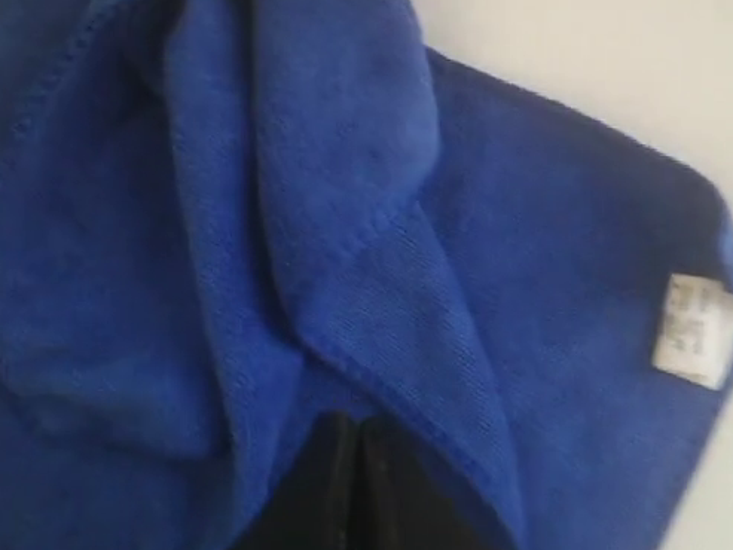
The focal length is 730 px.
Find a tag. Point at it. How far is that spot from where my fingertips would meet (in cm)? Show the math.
Where the fingertips would meet: at (351, 469), depth ≈ 12.0 cm
Tag: at (690, 332), depth ≈ 19.6 cm
Forward = object depth - fingertip depth = 19.6 - 12.0 = 7.6 cm
Right of the fingertips ≈ 9.0 cm
Down from the fingertips ≈ -1.7 cm
Distance = sqrt(forward^2 + right^2 + down^2) = sqrt(7.6^2 + 9.0^2 + (-1.7)^2) = 11.9 cm
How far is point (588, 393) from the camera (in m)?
0.197
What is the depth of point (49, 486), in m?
0.207
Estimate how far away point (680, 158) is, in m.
0.203
